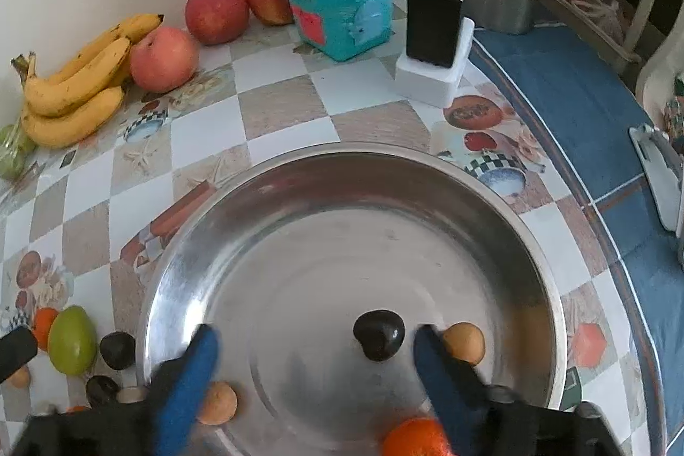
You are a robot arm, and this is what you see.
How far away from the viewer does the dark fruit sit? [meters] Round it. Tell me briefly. The camera sees the dark fruit at a depth of 0.16 m.
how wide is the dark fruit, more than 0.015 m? yes
